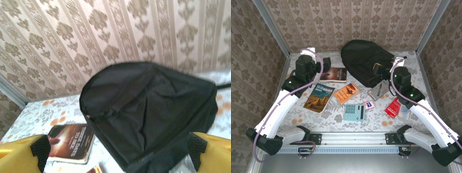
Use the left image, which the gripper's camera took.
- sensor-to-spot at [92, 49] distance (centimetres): 57.3
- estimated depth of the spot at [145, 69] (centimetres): 51.1
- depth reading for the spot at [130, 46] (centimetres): 54.2
